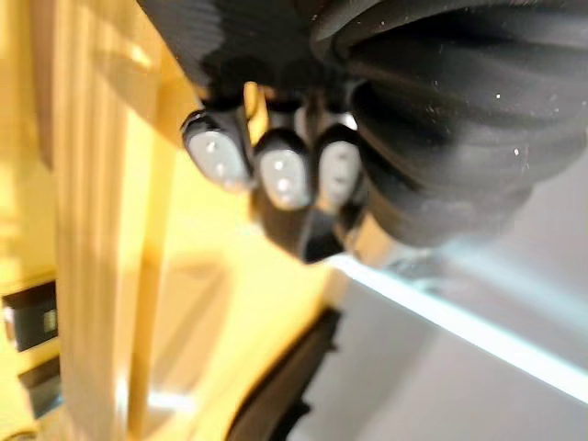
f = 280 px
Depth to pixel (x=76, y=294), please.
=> approximately 0.147 m
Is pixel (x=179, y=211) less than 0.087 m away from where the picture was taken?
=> no
